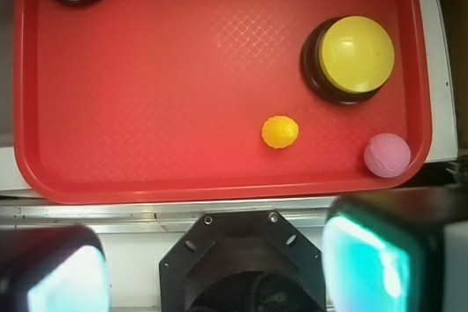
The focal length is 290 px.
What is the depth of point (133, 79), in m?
0.298
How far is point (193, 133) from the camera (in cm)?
29.7
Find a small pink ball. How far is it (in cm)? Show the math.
Location: (388, 151)
Edges: (364, 155), (410, 155)
Span in pixels = 410 - 364 = 46 px
True span ≈ 4.3 cm
Distance = focal length × true span / span in pixels = 290 × 4.3 / 46 = 27.1 cm
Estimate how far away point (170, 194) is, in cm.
28.2
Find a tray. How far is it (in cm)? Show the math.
Location: (148, 87)
Edges: (14, 64), (423, 53)
Span in pixels = √((423 - 14)² + (64 - 53)²) = 409 px
True span ≈ 42.0 cm
Distance = focal length × true span / span in pixels = 290 × 42.0 / 409 = 29.8 cm
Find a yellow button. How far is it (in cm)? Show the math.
Location: (357, 53)
Edges: (329, 27), (383, 81)
Span in pixels = √((383 - 329)² + (81 - 27)²) = 76 px
True span ≈ 7.1 cm
Distance = focal length × true span / span in pixels = 290 × 7.1 / 76 = 27.1 cm
